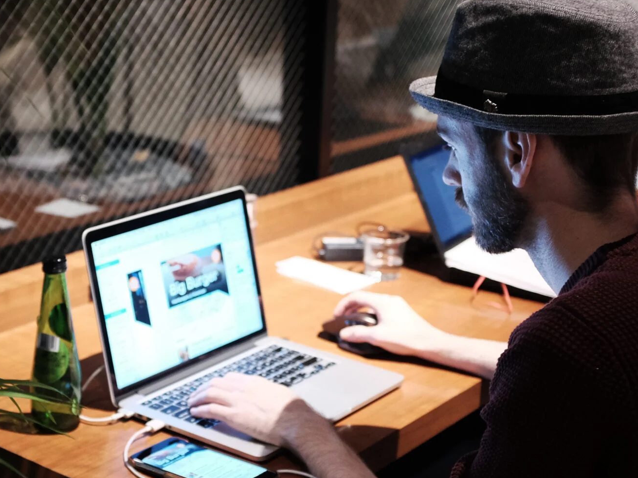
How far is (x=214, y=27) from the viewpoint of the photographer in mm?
2489

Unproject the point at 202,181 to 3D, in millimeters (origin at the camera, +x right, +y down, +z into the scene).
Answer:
(-272, -135, 2568)

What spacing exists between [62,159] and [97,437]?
78 cm

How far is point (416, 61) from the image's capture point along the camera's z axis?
3.30 meters

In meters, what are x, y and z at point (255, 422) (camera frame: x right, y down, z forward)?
(-0.09, 0.26, 1.52)

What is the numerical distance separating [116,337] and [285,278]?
0.72m

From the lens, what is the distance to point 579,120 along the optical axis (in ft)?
4.35

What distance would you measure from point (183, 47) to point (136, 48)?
0.15m

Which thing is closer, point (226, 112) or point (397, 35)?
point (226, 112)

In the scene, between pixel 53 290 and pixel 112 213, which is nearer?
pixel 53 290

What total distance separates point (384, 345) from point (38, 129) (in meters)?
0.79

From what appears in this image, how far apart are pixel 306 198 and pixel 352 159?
1.51ft

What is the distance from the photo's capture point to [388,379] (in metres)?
1.79

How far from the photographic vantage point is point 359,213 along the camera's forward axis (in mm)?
2816

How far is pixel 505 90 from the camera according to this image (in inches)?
53.9

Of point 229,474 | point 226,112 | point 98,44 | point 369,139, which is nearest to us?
point 229,474

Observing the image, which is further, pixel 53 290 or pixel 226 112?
pixel 226 112

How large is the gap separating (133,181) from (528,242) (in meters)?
1.15

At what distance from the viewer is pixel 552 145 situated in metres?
1.36

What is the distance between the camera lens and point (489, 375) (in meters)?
1.84

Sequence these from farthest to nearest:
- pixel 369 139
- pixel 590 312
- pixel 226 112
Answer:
pixel 369 139, pixel 226 112, pixel 590 312

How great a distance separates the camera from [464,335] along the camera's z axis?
6.70 ft

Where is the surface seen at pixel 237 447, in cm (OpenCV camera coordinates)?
(-11, 29, 153)
